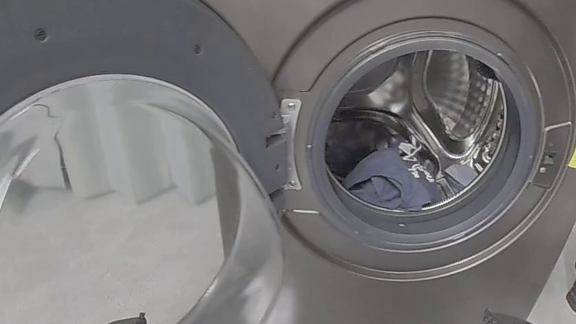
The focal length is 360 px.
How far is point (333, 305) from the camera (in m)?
0.60
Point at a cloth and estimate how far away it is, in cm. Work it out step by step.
Position in the image: (383, 181)
Opposite edges: (358, 164), (431, 203)
Apparent span = √((431 - 358)² + (203 - 164)²) = 83 px
True span ≈ 14.9 cm
Distance from the camera = focal length × true span / apparent span = 360 × 14.9 / 83 = 64.6 cm
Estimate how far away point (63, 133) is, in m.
0.22
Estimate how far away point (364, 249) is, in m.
0.55
